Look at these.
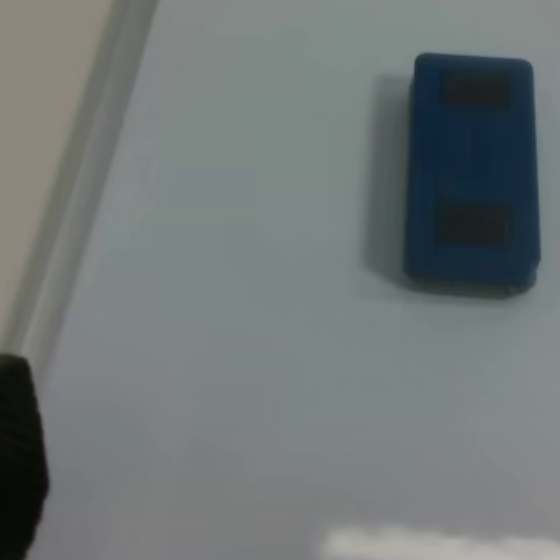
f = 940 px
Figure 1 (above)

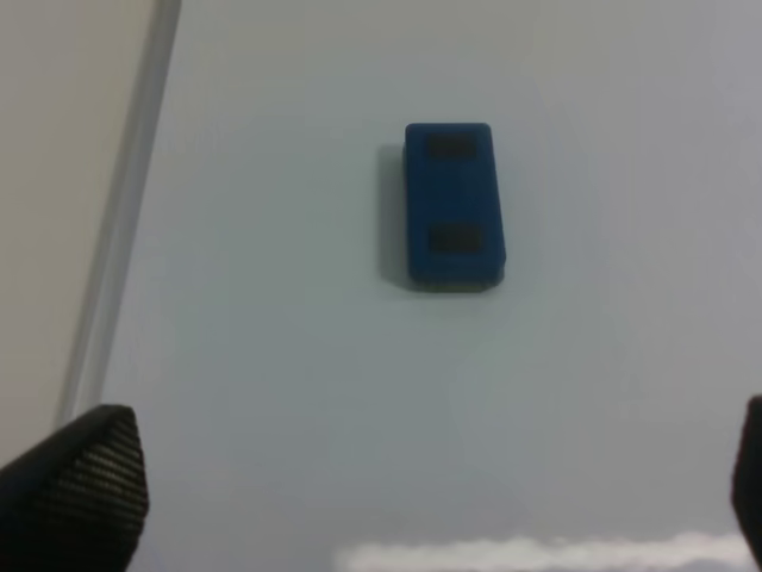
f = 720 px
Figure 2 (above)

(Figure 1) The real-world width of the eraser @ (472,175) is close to 0.052 m.
